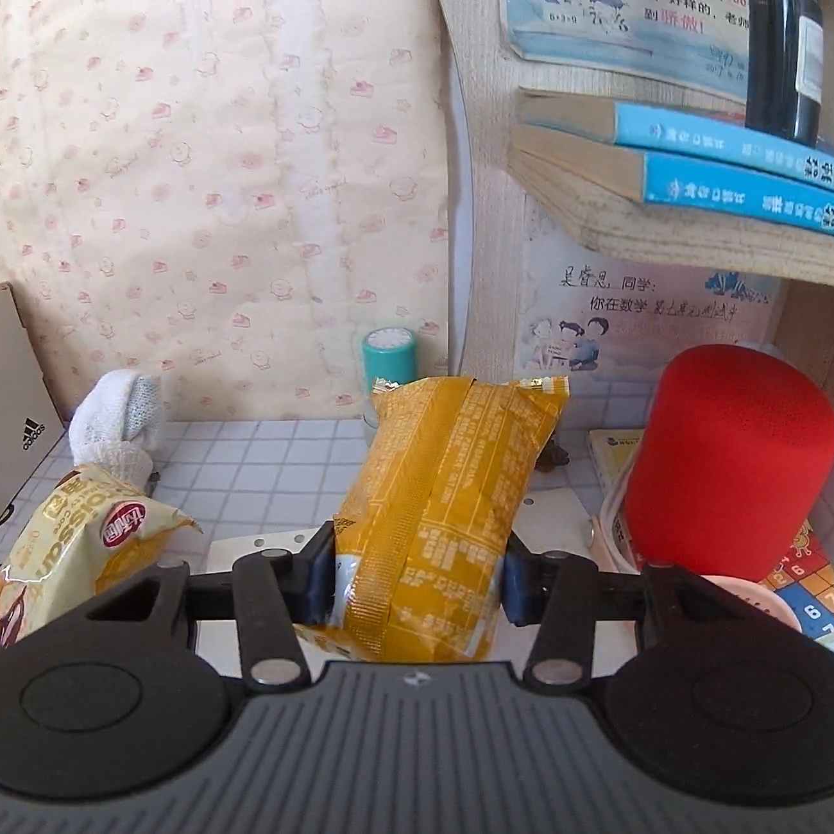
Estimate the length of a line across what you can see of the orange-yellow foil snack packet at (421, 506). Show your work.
Real span ≈ 4.2 cm
Edge pixels: (353, 485), (509, 533)
Apparent span = √((509 - 353)² + (533 - 485)²) = 163 px
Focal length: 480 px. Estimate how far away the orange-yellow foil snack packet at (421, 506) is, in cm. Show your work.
Distance = focal length · real span / apparent span = 480 · 4.2 / 163 = 12.4 cm
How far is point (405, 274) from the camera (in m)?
0.221
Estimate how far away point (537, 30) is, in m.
0.131
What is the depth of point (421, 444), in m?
0.125
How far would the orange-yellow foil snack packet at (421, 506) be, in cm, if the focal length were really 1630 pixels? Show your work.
Distance = focal length · real span / apparent span = 1630 · 4.2 / 163 = 42.0 cm
